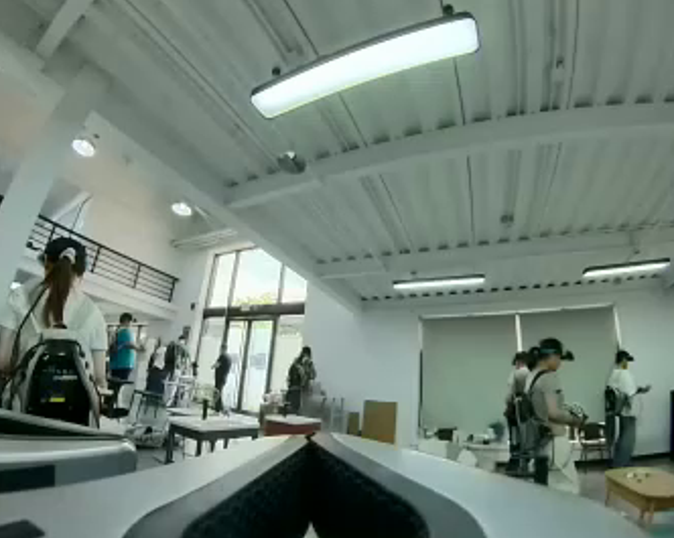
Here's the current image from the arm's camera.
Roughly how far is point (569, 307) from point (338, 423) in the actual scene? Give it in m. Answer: ~4.57 m
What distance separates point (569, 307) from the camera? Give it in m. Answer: ~4.71 m
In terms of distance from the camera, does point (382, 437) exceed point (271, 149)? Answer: yep
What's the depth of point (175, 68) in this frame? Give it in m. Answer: ~1.65 m
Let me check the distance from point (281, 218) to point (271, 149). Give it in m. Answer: ~1.09 m
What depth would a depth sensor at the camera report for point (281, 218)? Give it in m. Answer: ~3.39 m
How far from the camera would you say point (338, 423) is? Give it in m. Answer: ~5.06 m
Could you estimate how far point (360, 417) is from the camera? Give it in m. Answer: ~5.16 m
